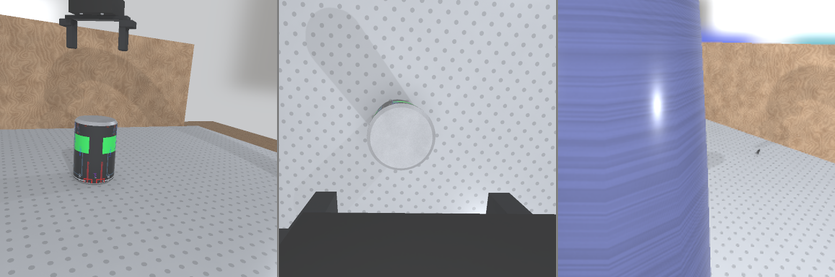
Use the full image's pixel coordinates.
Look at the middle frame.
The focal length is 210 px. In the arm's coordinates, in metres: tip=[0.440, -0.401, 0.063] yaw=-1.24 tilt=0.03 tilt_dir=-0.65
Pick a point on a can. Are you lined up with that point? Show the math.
Can: at (401, 135)
Going straight down, the gripper lands at: (400, 147)
Offset right in the image: about 0.001 m
Offset up in the image: about 0.013 m
Image right, in the arm's axes = (cos(yaw), sin(yaw)) = (cos(-1.24), sin(-1.24)) = (0.325, -0.946)
Image up, in the arm's axes = (-sin(yaw), cos(yaw)) = (0.946, 0.325)
Move = offset right * image right + offset up * image up = 0.001 * (0.325, -0.946) + 0.013 * (0.946, 0.325) = (0.013, 0.003) m
Goal = tip + move = (0.440, -0.401) + (0.013, 0.003) = (0.453, -0.398) m
Length of the move = sqrt(0.013^2 + 0.003^2) = 0.013 m
Lined up (within 0.02 m)? 0.013 < 0.02, so yes
